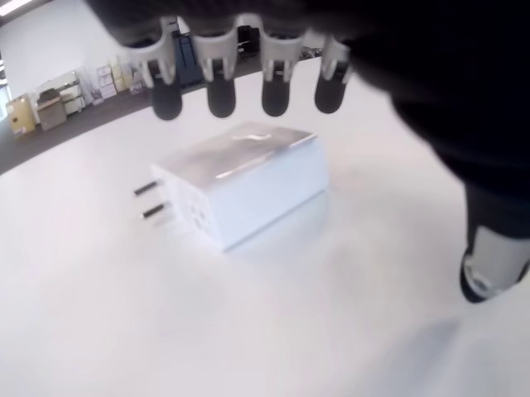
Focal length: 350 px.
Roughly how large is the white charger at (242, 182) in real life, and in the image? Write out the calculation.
Physical size ≈ 7.1 cm
Opposite edges: (175, 212), (321, 149)
Size in pixels = √((321 − 175)² + (212 − 149)²) = 159 px
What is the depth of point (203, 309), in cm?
11.2
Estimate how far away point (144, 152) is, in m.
0.270
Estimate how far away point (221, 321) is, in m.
0.107
